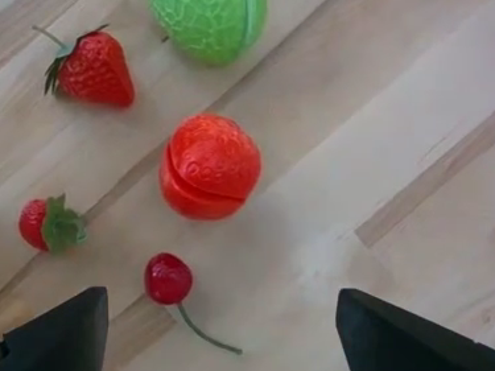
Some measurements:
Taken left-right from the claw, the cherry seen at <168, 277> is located 18 mm to the left.
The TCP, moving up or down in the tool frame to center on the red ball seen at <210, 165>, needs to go 21 mm up.
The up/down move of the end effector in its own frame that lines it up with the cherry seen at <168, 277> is 31 mm down.
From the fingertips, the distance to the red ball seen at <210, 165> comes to 77 mm.
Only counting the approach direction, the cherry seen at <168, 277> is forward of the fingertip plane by 79 mm.
